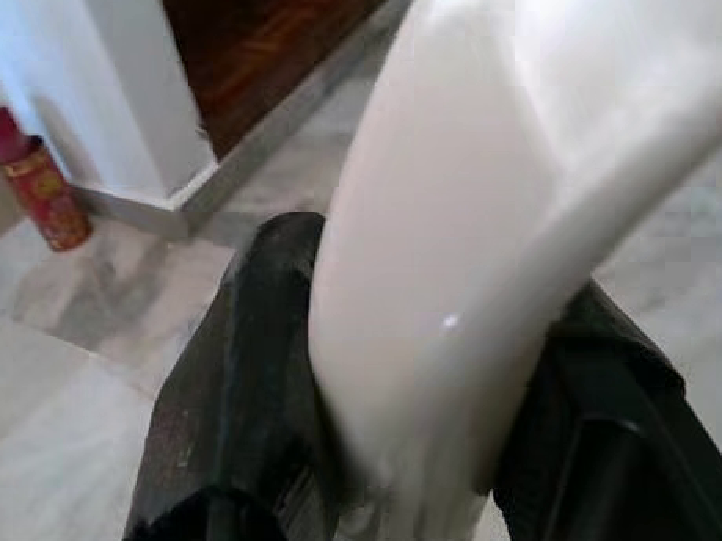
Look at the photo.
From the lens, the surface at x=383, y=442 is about 63 millimeters away.
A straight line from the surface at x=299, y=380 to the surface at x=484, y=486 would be 32 millimeters long.
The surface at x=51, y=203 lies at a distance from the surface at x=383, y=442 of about 1284 millimeters.
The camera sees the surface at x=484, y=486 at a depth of 79 millimeters.
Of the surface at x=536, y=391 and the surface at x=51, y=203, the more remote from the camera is the surface at x=51, y=203.
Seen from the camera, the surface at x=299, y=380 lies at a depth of 61 millimeters.
